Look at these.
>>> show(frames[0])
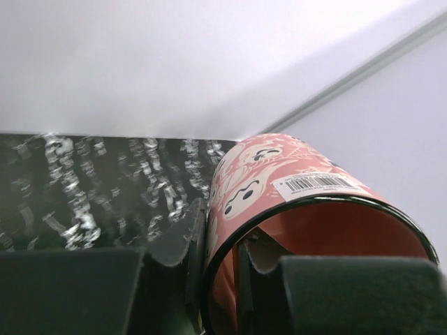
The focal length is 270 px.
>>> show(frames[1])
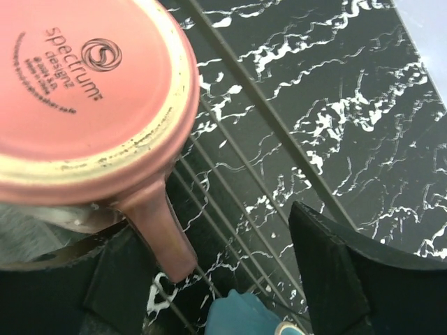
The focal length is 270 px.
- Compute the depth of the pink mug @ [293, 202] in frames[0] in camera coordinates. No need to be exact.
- 9 centimeters
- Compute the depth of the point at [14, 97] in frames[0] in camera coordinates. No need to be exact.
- 40 centimeters
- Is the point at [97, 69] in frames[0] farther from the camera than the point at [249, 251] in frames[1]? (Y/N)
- Y
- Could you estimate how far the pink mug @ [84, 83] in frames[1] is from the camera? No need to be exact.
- 9 centimeters
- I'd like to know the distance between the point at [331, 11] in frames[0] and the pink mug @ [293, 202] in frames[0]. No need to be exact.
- 52 centimeters
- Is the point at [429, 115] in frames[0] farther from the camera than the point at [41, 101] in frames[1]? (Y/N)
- Y
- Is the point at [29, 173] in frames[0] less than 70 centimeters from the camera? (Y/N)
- Y
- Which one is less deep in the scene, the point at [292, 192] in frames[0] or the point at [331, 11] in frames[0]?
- the point at [292, 192] in frames[0]
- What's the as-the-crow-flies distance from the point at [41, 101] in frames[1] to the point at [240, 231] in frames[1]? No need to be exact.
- 20 centimeters
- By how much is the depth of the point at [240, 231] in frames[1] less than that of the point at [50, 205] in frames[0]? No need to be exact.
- 20 centimeters
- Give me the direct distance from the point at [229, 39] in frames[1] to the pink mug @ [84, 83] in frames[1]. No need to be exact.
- 24 centimeters
